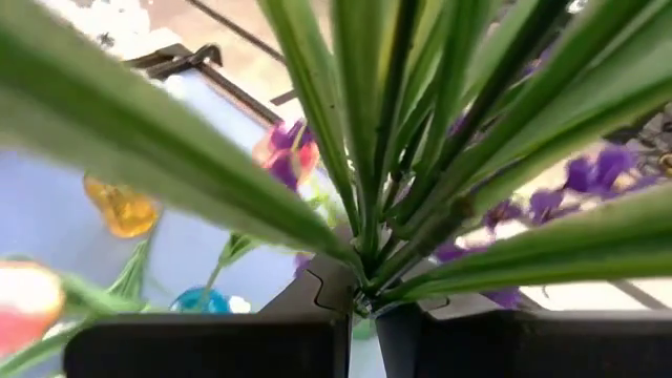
pixel (152, 271) depth	45 cm
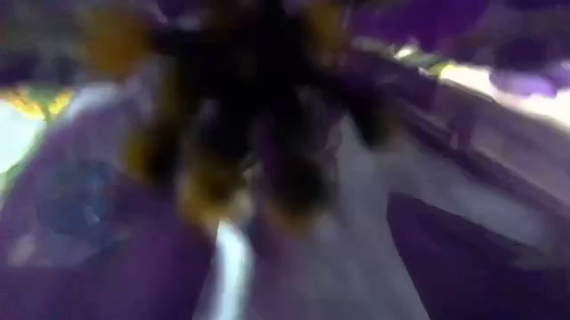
pixel (359, 292) depth	28 cm
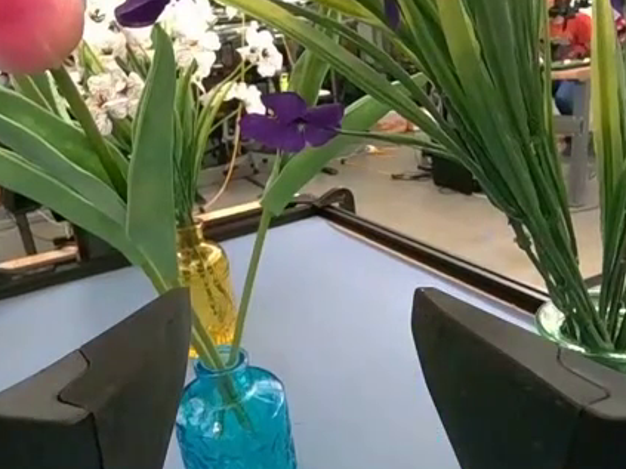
pixel (126, 363) depth	7 cm
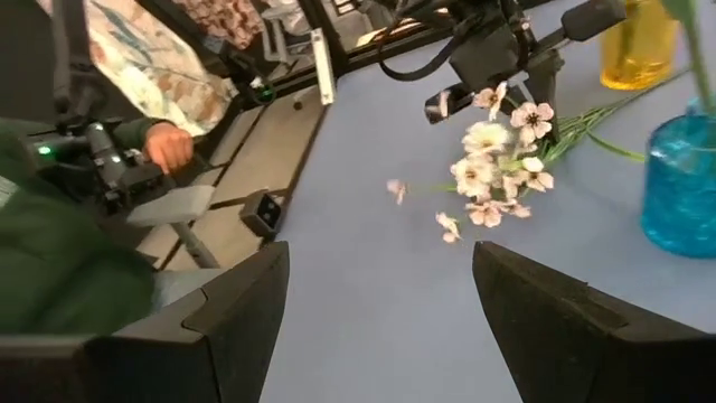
pixel (291, 322) depth	35 cm
